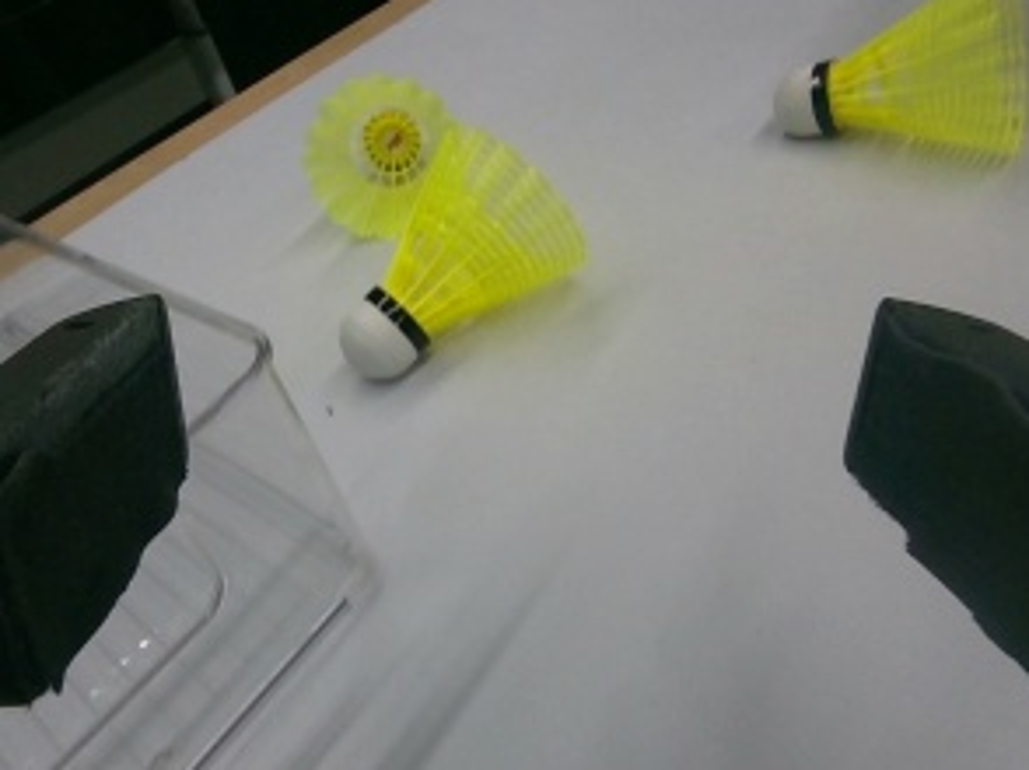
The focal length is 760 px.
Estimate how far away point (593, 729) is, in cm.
15.8
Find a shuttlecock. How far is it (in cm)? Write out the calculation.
Pixel: (929, 85)
Edges: (889, 28), (962, 152)
Size in the image = √((962 - 889)² + (152 - 28)²) = 144 px
Physical size ≈ 5.1 cm
Depth = focal length · physical size / size in the image = 760 · 5.1 / 144 = 26.9 cm
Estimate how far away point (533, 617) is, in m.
0.18
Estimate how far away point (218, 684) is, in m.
0.18
